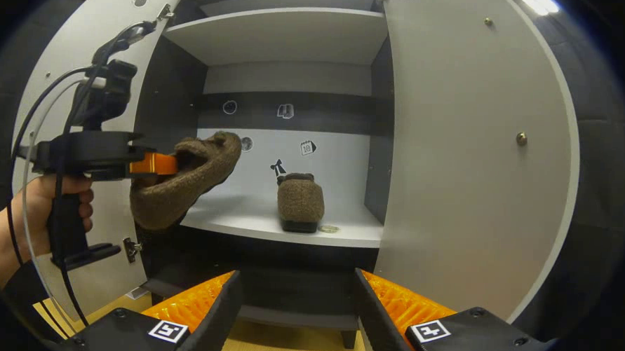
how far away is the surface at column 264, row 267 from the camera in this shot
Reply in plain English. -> Approximately 19.7 inches.
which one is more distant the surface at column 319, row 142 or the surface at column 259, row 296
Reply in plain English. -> The surface at column 319, row 142.
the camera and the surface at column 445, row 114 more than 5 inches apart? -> Yes.
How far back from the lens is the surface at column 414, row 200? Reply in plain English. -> Roughly 9.0 inches.
